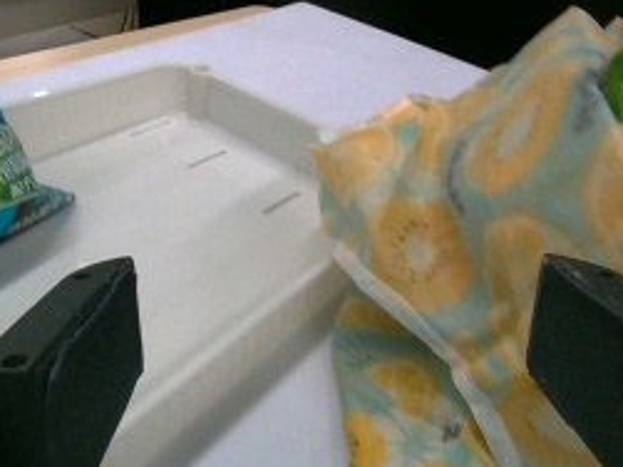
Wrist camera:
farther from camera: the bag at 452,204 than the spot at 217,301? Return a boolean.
false
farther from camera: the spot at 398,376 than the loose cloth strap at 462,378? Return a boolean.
true
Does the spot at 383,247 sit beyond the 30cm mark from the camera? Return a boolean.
false
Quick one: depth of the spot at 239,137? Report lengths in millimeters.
about 378mm
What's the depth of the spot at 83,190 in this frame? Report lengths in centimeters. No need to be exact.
about 31cm
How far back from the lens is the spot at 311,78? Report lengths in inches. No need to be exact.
about 19in
